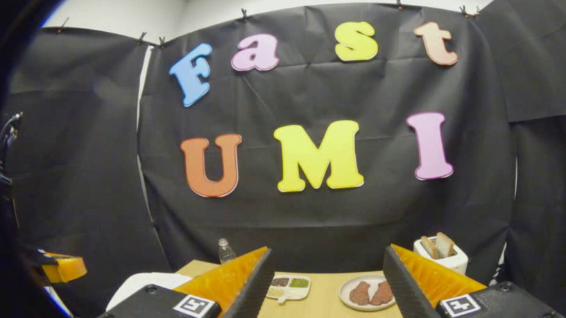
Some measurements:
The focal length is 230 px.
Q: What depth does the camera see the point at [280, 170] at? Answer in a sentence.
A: It's 956 mm away.
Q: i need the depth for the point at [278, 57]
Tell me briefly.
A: Somewhere near 984 mm.
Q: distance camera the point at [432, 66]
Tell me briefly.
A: 790 mm.
